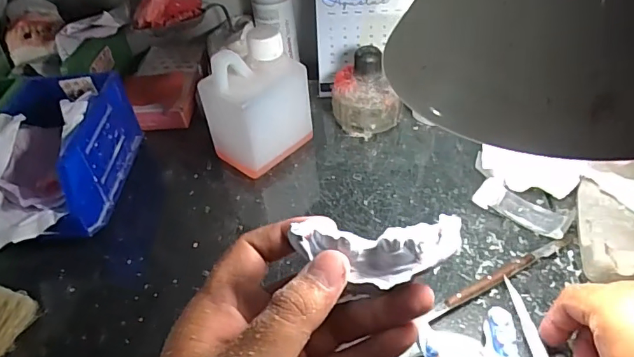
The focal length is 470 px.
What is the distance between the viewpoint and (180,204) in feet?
1.541

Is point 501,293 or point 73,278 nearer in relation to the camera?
point 501,293

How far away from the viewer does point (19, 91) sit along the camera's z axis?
1.557ft

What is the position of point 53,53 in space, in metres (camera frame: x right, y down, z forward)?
(-0.298, -0.141, 0.535)

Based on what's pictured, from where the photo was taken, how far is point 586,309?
0.273 metres

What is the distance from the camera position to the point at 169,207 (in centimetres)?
46.8

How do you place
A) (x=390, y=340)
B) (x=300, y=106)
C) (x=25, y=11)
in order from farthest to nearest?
(x=25, y=11) > (x=300, y=106) > (x=390, y=340)

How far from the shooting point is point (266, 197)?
468 mm

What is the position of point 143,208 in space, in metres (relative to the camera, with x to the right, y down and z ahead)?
(-0.172, 0.030, 0.469)

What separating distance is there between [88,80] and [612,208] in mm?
516

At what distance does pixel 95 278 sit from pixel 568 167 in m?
0.431

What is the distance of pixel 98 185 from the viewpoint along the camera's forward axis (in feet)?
1.481

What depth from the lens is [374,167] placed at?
485 millimetres

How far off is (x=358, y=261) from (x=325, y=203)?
226 millimetres

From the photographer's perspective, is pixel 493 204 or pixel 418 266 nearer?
pixel 418 266

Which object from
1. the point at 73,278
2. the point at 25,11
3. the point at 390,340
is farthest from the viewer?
the point at 25,11

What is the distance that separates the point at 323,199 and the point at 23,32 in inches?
15.19

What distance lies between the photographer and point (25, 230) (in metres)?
0.387

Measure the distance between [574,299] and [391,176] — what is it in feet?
0.715

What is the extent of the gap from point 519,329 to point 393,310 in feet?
0.517

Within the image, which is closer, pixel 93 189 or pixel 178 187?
pixel 93 189

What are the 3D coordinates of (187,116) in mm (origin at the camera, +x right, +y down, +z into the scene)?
(-151, -71, 551)

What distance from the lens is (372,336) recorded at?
239 millimetres
